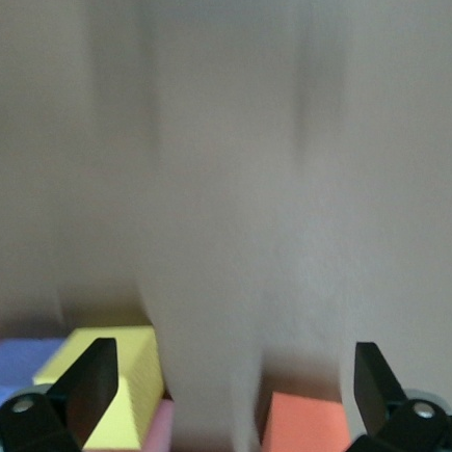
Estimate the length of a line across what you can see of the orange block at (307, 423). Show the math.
True size ≈ 6.2 cm
Opposite edges: (267, 423), (346, 423)
Size in the image = 346 - 267 = 79 px
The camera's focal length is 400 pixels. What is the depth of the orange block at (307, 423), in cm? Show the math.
Depth = focal length × true size / size in the image = 400 × 6.2 / 79 = 31.4 cm
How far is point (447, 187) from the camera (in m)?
0.28
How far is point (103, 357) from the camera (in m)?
0.14
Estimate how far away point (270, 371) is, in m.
0.32
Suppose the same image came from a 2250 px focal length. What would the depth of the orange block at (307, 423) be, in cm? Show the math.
Depth = focal length × true size / size in the image = 2250 × 6.2 / 79 = 176.6 cm
